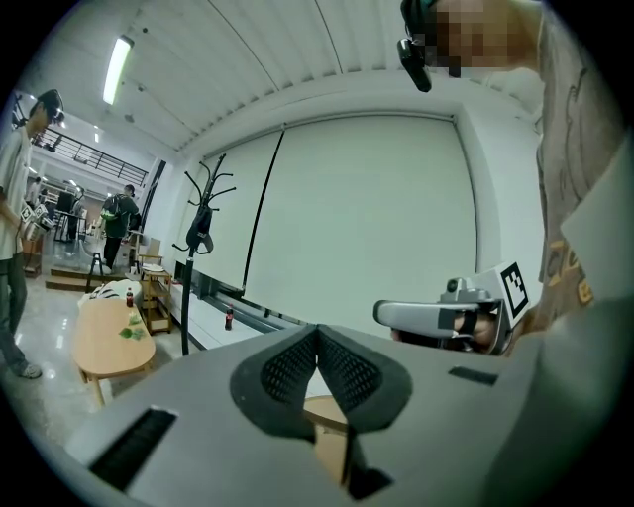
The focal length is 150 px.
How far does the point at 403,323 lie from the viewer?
0.124 metres

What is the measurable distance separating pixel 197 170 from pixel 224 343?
272.9 centimetres

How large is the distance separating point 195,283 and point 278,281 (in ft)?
5.079

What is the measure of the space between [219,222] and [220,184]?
57.8 centimetres

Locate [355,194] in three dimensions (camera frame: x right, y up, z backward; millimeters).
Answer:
(283, 429, -1035)

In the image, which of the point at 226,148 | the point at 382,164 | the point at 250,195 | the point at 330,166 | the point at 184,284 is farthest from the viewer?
the point at 226,148

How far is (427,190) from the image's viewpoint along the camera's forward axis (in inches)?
33.84

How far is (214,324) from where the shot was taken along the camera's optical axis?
1200 millimetres

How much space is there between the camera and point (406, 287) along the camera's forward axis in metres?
0.837

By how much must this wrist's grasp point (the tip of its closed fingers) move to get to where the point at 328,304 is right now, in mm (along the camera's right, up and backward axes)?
(74, -299, -879)

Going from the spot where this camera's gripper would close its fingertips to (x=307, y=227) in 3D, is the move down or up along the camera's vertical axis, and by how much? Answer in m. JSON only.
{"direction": "up", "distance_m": 0.250}

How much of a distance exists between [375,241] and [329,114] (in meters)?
1.405

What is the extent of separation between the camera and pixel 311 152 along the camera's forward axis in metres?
1.233

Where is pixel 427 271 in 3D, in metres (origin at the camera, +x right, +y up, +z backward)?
(0.691, -0.117, -0.805)

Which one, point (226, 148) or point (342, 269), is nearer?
point (342, 269)

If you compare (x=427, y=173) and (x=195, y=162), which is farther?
(x=195, y=162)

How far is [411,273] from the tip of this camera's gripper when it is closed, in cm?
93.7

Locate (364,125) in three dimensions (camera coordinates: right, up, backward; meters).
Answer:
(0.437, 1.176, -1.094)

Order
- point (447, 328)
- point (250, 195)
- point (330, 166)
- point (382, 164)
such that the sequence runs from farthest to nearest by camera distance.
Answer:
point (250, 195) > point (330, 166) > point (382, 164) > point (447, 328)

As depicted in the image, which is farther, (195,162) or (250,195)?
(195,162)

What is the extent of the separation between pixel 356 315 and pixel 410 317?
88.0 centimetres

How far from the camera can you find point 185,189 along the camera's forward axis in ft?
6.282

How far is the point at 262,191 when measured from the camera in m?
1.357

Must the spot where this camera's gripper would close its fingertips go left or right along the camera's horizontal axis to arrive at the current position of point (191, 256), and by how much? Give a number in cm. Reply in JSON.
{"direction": "left", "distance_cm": 85.2}

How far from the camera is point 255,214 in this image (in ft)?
4.392

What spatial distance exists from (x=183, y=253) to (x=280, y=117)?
2242 millimetres

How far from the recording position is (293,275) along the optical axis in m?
1.111
